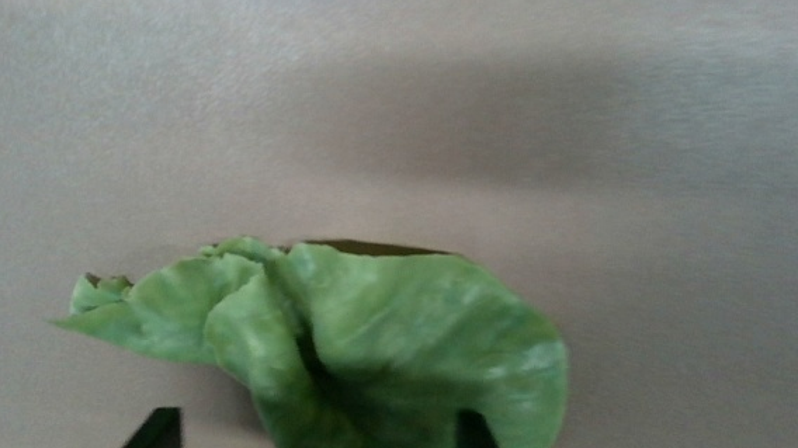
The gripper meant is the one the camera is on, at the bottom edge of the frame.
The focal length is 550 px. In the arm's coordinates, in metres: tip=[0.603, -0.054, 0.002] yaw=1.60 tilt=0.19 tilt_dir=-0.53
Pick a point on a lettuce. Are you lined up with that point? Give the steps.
Lettuce: pixel (358, 353)
Spot straight below the gripper: (318, 444)
Error right in the picture ≈ 0.013 m
Error up in the picture ≈ 0.033 m
Picture right, in the arm's axes = (cos(yaw), sin(yaw)) = (cos(1.60), sin(1.60)) = (-0.029, 1.000)
Picture up, in the arm's axes = (-sin(yaw), cos(yaw)) = (-1.000, -0.029)
Move = error right × picture right + error up × picture up = 0.013 × (-0.029, 1.000) + 0.033 × (-1.000, -0.029) = (-0.033, 0.012) m
Goal = tip + move = (0.603, -0.054) + (-0.033, 0.012) = (0.570, -0.042) m
Distance to move = √((-0.033)² + 0.012²) = 0.035 m
Lined up (within 0.02 m)? 0.035 ≥ 0.02, so no
